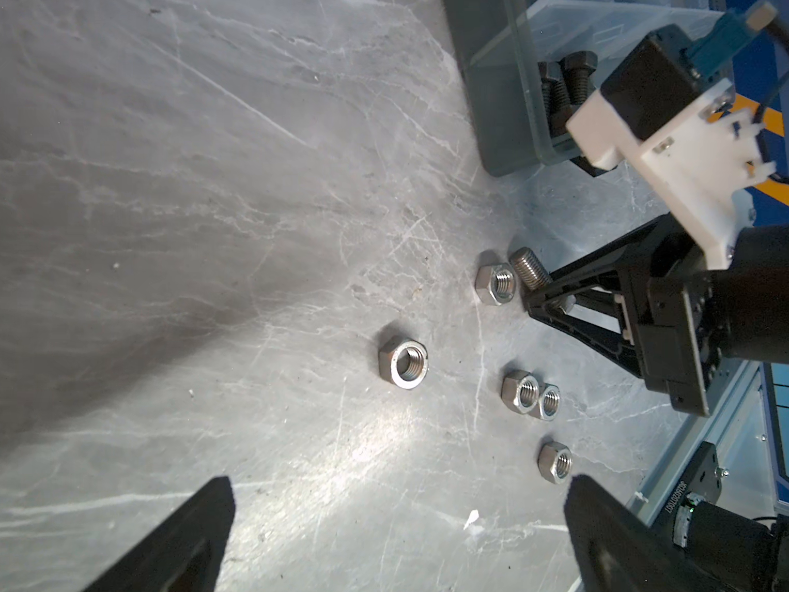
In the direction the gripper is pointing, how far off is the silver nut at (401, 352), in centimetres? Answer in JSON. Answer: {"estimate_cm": 9.0}
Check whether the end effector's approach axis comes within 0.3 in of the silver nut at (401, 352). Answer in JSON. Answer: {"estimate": false}
